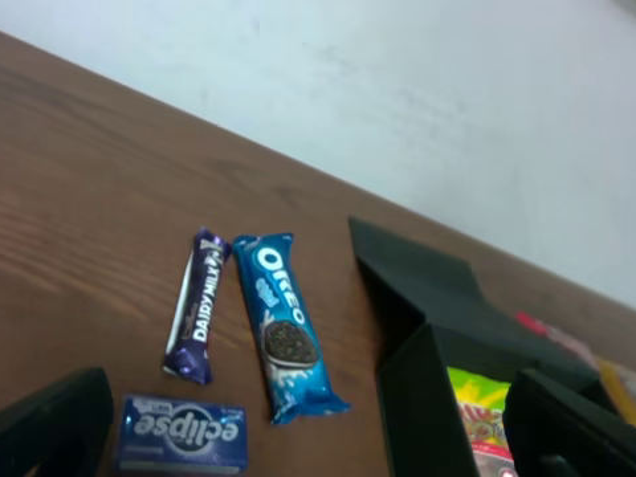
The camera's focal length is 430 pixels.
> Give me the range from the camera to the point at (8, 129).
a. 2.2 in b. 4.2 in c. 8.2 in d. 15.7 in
d
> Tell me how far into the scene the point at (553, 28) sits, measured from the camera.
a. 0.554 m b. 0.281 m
a
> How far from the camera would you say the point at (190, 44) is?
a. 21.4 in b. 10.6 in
a
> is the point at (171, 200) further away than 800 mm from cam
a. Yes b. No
b
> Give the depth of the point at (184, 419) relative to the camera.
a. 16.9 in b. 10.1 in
b
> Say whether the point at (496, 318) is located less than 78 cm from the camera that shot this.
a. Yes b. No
a
